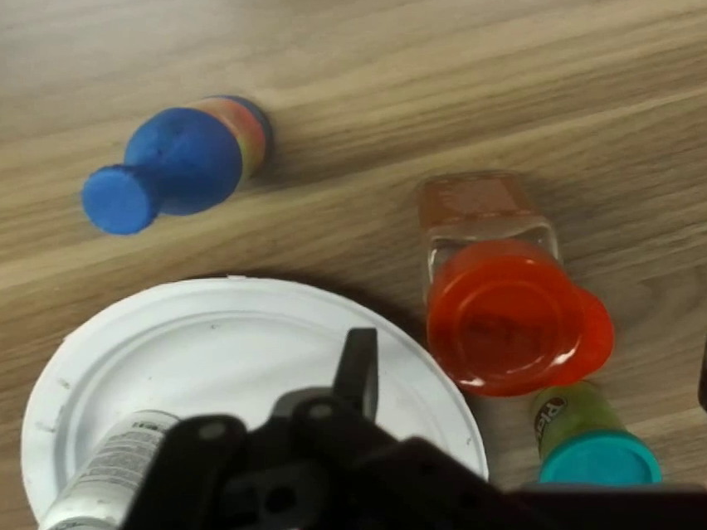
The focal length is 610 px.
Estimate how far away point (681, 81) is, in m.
0.248
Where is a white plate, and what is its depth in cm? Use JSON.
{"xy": [251, 321], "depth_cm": 27.4}
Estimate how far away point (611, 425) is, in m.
0.256
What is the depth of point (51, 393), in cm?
26.9
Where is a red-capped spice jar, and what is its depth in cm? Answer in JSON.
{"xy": [504, 321], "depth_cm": 16.6}
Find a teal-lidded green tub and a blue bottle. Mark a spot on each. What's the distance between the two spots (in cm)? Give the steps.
Teal-lidded green tub: pixel (600, 459), depth ≈ 25.7 cm
Blue bottle: pixel (181, 159), depth ≈ 17.2 cm
Offset across the image ≈ 18.1 cm
Depth offset = 25.7 − 17.2 = 8.5 cm
Straight-line distance = √(offset across the image² + depth offset²) = √(18.1² + 8.5²) = 20.0 cm
